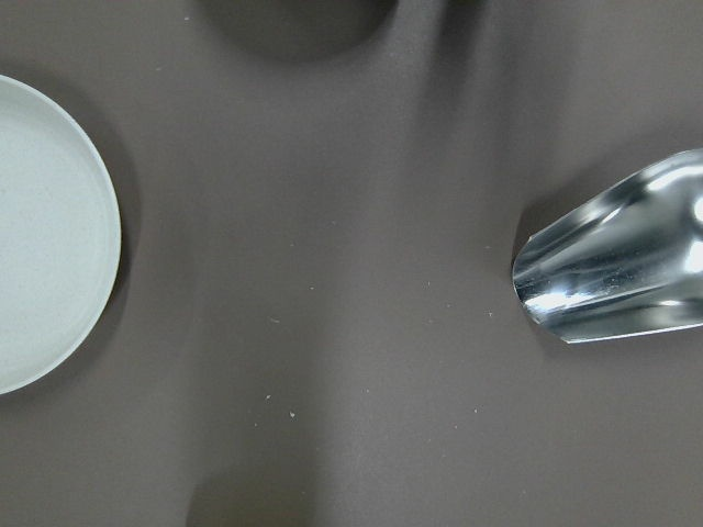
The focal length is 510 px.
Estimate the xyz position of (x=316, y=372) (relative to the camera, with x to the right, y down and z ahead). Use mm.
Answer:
(-23, 74, 339)

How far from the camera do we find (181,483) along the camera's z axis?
34.3 cm

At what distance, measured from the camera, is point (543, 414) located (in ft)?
1.11

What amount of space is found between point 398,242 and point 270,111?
0.12 metres

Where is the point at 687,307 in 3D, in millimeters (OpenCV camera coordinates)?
(204, 28, 307)

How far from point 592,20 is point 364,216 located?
197 mm

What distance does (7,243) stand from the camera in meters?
0.34

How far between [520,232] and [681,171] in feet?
0.32

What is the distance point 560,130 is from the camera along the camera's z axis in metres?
0.33

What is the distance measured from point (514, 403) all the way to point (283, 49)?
279 mm

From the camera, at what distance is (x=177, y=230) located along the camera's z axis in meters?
0.34

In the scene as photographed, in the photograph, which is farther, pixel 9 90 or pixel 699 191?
pixel 9 90

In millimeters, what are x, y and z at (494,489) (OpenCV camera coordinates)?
(96, 153, 340)

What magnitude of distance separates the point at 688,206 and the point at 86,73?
0.39m

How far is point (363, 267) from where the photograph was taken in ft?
1.10

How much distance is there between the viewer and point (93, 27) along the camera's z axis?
333 millimetres

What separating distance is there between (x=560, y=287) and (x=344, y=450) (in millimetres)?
178

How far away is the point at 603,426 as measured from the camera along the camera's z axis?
33.8 cm

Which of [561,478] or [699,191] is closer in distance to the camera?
[699,191]

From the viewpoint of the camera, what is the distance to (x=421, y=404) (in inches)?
13.35

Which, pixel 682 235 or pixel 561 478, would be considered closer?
pixel 682 235
